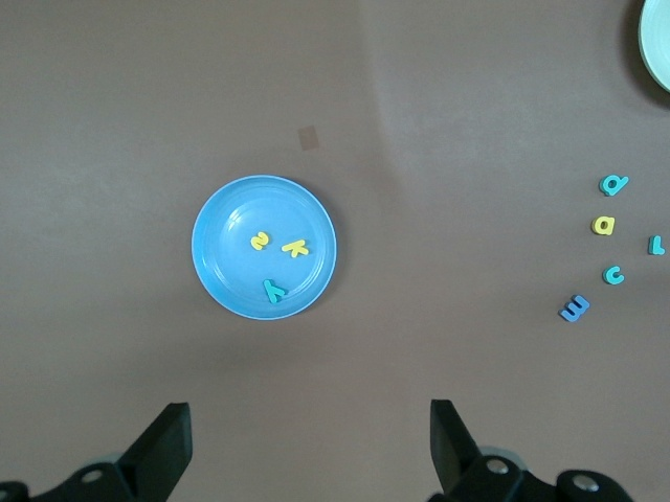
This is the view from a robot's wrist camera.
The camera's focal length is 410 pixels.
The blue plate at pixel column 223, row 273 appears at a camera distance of 572 millimetres.
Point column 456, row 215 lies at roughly 558 millimetres from the camera.
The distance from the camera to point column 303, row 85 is 542 millimetres.
